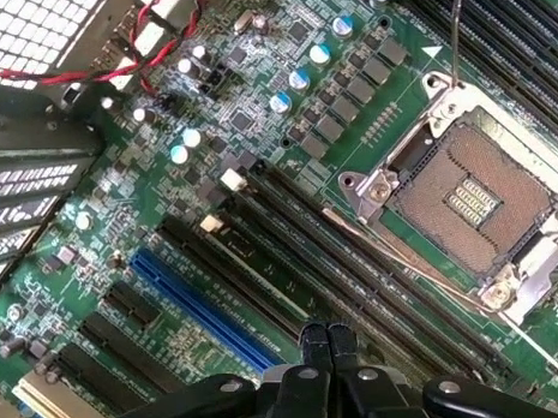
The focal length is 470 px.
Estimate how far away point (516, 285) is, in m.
0.205
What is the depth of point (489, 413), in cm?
9.2
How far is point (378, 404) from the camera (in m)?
0.094
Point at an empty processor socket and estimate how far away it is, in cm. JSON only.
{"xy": [483, 198], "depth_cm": 20.6}
